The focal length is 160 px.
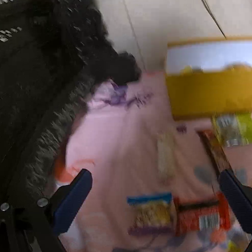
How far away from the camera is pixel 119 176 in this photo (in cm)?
29.2

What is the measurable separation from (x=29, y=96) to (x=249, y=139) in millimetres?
482

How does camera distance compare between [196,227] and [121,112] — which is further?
[121,112]

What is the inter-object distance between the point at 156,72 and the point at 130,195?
0.452 metres

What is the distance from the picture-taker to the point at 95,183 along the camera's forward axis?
29.8 cm

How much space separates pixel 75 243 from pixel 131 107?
14.22 inches

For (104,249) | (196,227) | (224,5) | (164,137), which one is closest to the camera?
(196,227)

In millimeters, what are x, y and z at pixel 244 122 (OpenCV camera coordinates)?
(233, -7, 245)

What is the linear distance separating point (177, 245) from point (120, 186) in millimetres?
146

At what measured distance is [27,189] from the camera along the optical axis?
0.803ft

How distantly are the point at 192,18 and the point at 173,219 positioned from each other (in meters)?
0.573

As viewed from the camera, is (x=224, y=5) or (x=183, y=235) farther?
(x=224, y=5)

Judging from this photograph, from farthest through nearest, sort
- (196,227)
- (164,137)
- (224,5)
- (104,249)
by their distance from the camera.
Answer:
1. (224,5)
2. (164,137)
3. (104,249)
4. (196,227)

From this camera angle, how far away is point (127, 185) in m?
0.271

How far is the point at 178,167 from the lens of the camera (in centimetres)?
25.8

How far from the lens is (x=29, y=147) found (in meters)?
0.294

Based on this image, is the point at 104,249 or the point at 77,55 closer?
the point at 104,249

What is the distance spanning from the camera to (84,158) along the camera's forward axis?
0.356 m

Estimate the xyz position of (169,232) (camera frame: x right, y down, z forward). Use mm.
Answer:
(57, 158, 184)

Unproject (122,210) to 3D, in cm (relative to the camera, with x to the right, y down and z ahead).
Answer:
(-1.1, 14.2, 23.9)

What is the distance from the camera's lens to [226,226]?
151 millimetres

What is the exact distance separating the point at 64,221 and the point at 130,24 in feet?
1.885

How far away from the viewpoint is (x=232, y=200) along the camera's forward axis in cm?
7.5
